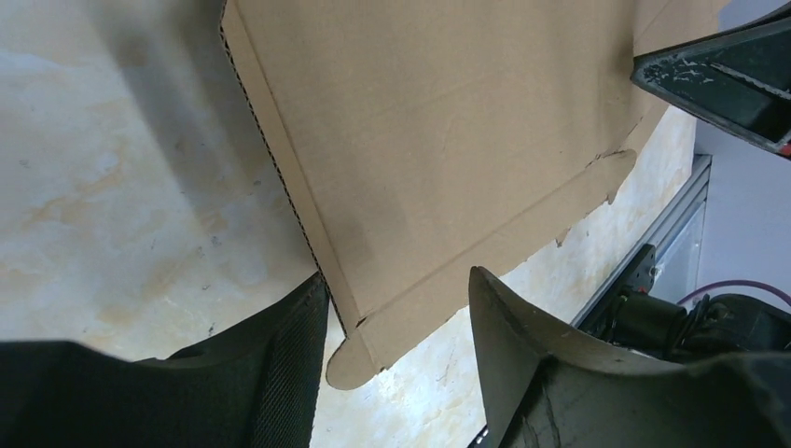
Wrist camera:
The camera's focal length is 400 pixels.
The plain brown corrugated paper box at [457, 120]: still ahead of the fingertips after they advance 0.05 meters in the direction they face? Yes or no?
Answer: yes
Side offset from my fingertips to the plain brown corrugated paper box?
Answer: right by 0.028 meters
